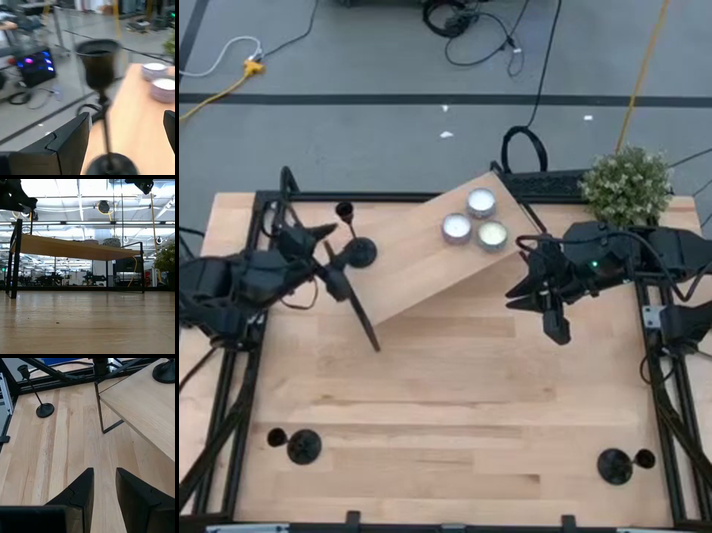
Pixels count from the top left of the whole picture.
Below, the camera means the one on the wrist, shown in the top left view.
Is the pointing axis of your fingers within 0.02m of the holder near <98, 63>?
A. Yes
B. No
B. No
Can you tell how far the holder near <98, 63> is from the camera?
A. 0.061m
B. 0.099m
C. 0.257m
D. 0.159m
B. 0.099m
